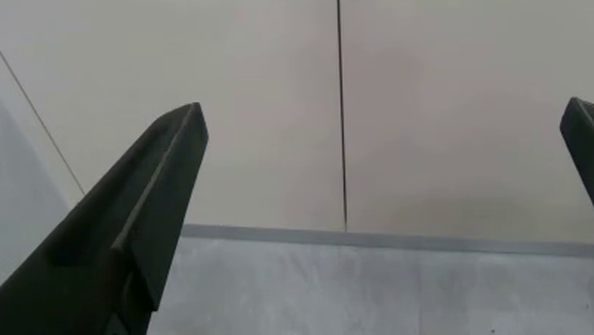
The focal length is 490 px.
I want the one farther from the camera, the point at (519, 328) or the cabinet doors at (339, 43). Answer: That would be the point at (519, 328).
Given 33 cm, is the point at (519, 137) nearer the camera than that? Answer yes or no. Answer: No.
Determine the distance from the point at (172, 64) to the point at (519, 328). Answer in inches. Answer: Close to 24.3 in.
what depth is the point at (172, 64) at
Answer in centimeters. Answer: Estimated at 55.2 cm.
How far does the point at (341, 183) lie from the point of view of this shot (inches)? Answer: I'd estimate 26.0 in.
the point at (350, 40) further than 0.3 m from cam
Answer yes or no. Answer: Yes.
